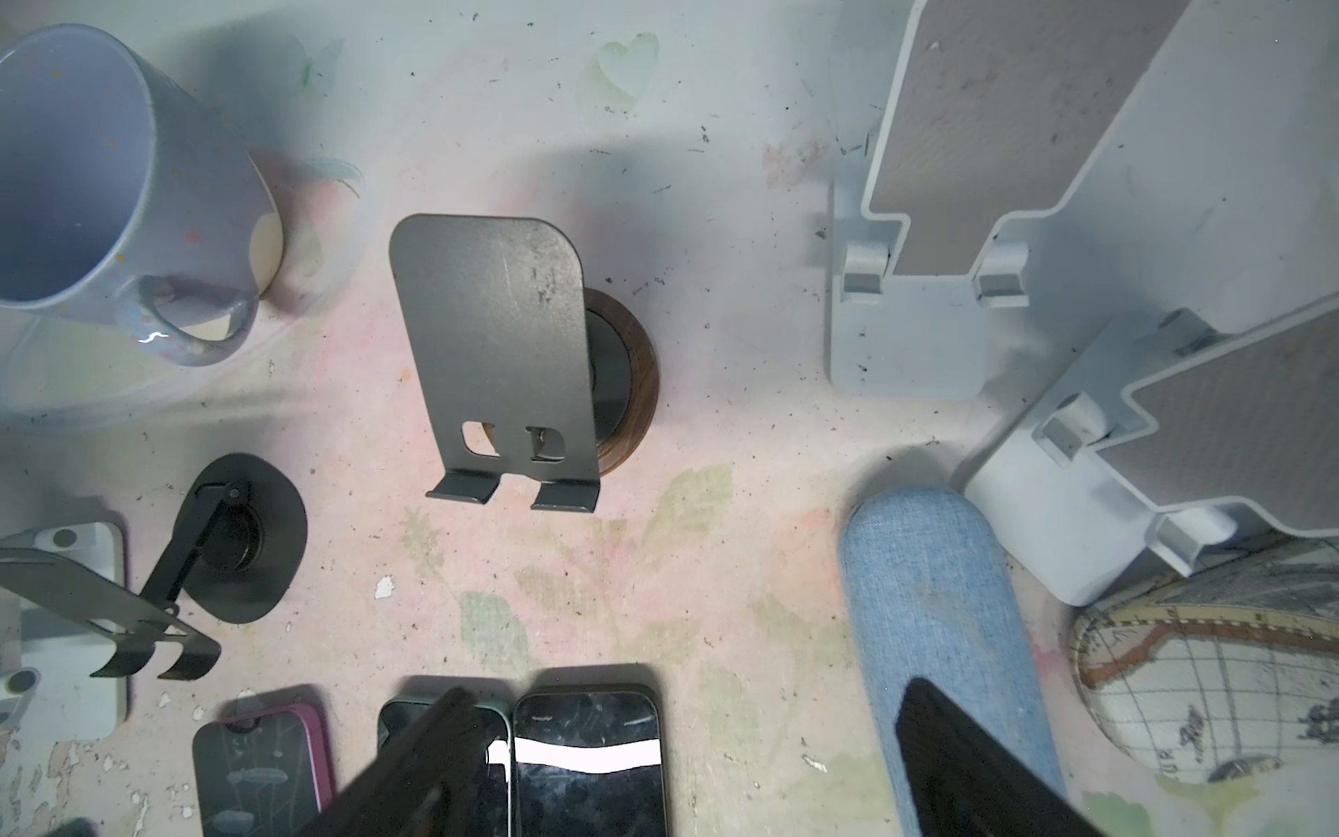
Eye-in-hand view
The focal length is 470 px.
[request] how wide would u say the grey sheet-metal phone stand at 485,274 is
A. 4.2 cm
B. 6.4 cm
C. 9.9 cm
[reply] B
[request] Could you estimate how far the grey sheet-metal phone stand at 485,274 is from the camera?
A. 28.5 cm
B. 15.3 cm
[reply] B
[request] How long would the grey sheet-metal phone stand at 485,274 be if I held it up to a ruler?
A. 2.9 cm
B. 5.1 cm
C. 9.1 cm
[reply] C
